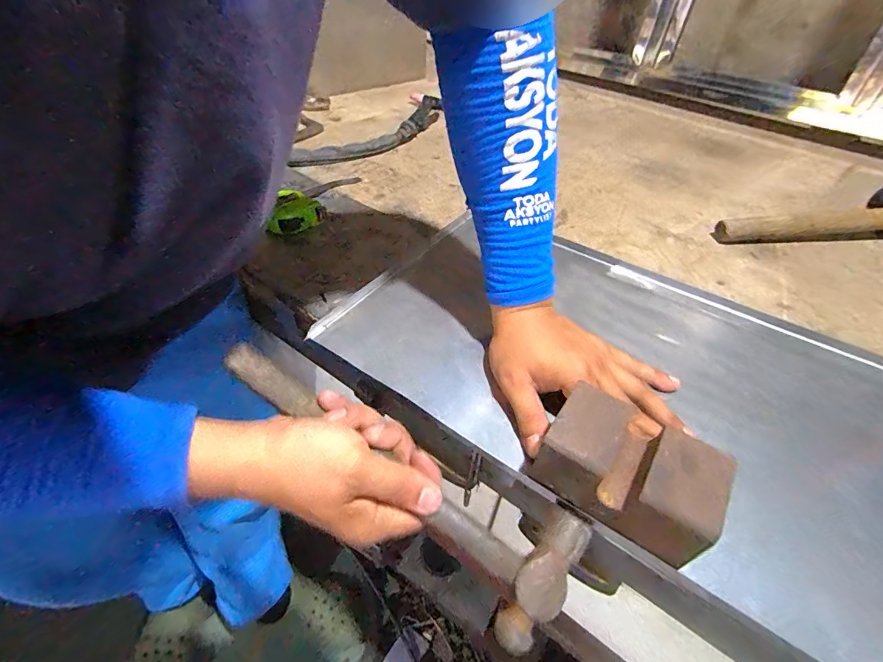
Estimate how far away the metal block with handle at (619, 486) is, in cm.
28.9
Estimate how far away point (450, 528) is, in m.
0.281
